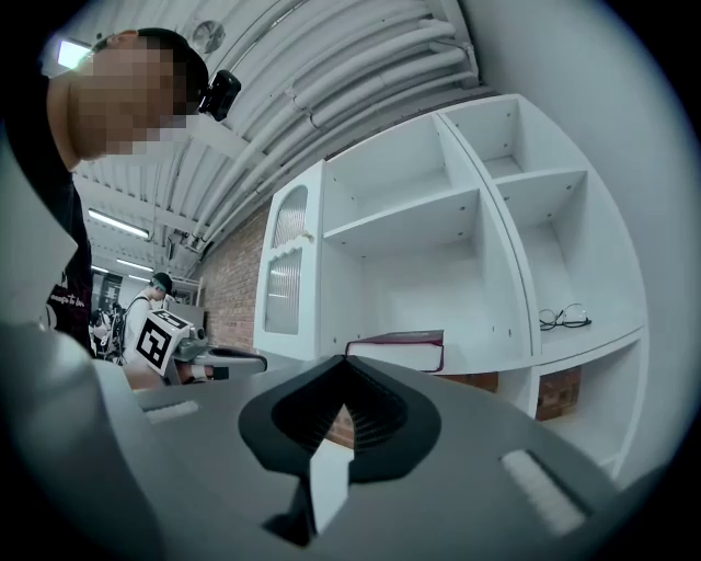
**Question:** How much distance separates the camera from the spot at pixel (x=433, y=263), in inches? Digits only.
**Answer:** 19.3

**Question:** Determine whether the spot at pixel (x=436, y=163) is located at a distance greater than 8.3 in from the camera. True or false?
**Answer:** true

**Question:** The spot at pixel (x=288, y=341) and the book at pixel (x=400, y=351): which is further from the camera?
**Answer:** spot at pixel (x=288, y=341)

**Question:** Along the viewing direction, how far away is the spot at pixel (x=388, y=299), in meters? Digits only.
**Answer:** 0.548

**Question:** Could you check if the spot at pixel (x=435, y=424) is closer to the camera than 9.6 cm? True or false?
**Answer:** true

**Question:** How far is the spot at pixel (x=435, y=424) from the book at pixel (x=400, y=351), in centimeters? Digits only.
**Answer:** 20.8

